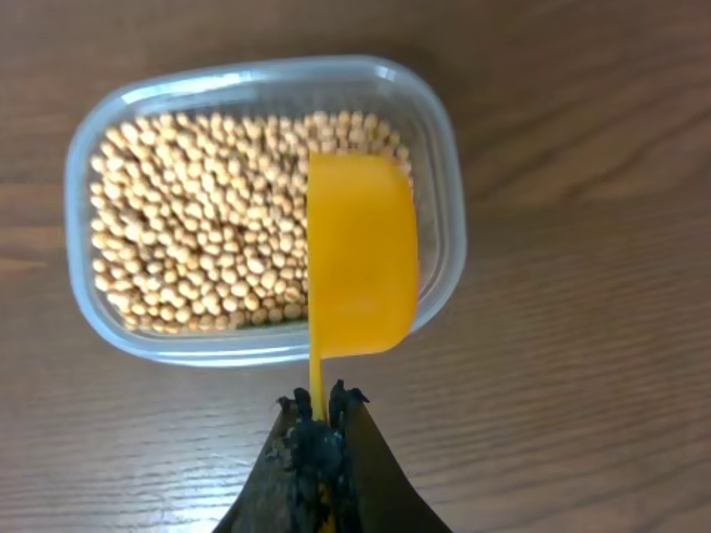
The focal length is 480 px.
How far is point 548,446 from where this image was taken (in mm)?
260

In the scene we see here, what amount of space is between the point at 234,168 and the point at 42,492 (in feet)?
0.68

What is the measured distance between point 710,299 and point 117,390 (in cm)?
32.0

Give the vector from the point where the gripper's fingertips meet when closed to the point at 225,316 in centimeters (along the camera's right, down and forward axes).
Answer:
(-4.5, -1.4, 10.4)

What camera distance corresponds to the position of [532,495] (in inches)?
10.13

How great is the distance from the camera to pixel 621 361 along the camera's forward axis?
265mm

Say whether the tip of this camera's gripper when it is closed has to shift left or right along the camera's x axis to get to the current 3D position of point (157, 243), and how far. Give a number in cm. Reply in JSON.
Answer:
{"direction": "left", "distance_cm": 7.4}

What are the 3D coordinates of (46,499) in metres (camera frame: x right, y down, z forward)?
(-0.167, 0.127, 0.244)

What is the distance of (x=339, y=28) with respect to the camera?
273 millimetres

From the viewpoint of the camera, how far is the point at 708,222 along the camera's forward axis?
0.901 ft

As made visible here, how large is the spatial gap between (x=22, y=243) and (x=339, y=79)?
20.0 centimetres

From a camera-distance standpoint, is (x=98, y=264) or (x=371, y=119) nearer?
(x=98, y=264)

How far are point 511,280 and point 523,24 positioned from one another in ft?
0.48

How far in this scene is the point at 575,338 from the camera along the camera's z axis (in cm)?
26.5

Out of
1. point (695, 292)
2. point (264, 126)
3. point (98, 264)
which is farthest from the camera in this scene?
point (695, 292)

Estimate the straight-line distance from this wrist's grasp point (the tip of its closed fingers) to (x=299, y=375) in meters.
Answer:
0.17

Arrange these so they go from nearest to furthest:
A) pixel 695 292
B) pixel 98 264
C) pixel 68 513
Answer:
pixel 98 264 → pixel 68 513 → pixel 695 292

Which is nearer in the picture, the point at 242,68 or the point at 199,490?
the point at 242,68

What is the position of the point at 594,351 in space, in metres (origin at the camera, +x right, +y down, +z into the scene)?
(0.125, 0.045, 0.265)

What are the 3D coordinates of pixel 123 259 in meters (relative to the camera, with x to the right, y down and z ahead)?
(-0.096, -0.003, 0.190)

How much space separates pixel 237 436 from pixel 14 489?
0.417 feet

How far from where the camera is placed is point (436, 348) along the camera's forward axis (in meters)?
0.26

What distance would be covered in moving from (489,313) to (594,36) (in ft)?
0.55

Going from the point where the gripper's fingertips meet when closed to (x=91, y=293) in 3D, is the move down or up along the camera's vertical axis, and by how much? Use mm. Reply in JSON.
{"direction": "up", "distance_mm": 23}

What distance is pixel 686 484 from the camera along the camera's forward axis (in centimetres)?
26.2

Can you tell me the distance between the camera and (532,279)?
0.27 meters

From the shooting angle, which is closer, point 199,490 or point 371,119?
point 371,119
